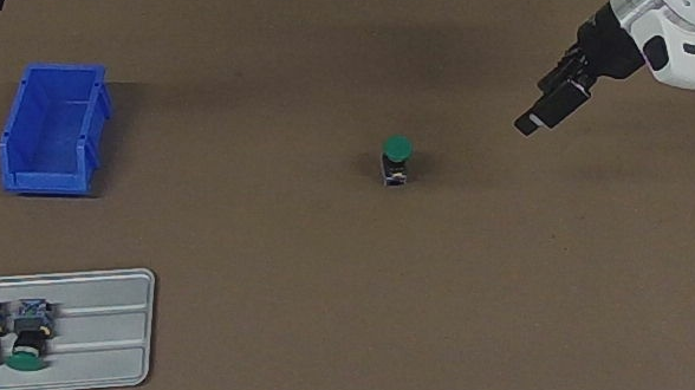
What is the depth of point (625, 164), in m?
1.033
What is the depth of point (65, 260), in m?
0.938
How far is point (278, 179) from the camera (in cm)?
101.5
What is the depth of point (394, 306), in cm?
91.0
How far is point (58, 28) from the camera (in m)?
1.172
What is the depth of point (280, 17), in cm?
119.7
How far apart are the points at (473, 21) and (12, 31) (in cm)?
74.9
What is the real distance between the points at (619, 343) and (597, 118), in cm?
33.9
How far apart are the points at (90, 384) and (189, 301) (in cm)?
14.6
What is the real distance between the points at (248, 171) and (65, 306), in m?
0.292
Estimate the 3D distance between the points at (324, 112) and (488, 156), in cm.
24.8
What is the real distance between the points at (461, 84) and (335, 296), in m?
0.393
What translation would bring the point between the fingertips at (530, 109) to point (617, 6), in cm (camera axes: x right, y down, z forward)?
4.7, -9.9, -14.4
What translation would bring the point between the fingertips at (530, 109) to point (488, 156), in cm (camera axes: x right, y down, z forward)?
-1.0, 6.4, 18.1
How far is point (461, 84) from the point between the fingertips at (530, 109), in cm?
26.1
